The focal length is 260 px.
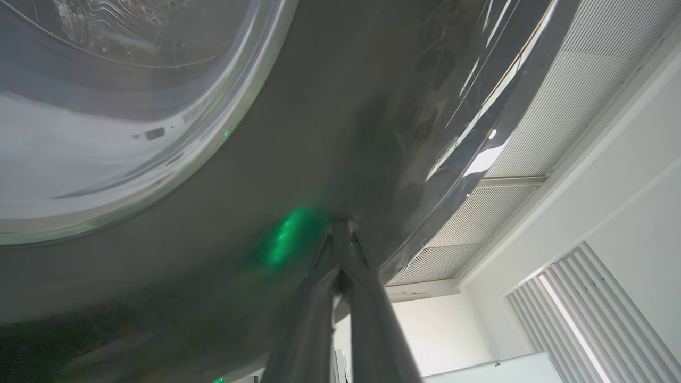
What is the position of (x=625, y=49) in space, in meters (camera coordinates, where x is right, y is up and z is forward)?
(1.377, 0.652, 1.156)

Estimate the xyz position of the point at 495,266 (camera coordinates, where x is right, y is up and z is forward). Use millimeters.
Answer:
(1334, -701, 2194)

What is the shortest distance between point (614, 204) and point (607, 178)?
0.155 m

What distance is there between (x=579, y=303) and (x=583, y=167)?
88.2 cm

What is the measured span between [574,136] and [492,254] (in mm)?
1113

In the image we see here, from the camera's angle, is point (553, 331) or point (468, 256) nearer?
point (553, 331)

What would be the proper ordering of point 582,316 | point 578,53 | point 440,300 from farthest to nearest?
1. point 440,300
2. point 582,316
3. point 578,53

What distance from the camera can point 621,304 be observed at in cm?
140.3

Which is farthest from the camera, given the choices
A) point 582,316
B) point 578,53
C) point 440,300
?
point 440,300

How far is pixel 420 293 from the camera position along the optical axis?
2.503 m

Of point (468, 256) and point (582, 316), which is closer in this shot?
point (582, 316)

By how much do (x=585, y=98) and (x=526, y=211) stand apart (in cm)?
90.3

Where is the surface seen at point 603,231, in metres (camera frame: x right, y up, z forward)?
(1.626, -0.285, 1.531)

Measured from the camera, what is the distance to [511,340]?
6.525 feet

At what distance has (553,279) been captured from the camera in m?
1.787

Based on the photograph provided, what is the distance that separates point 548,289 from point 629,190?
849 millimetres

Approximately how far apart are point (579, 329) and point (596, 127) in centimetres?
128.8

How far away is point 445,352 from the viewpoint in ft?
6.666

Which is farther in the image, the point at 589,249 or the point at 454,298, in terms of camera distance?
the point at 454,298

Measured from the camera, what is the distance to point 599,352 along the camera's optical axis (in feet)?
4.833

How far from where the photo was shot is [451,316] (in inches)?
89.77

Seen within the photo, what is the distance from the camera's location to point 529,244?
6.335 ft

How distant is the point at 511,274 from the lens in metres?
2.050
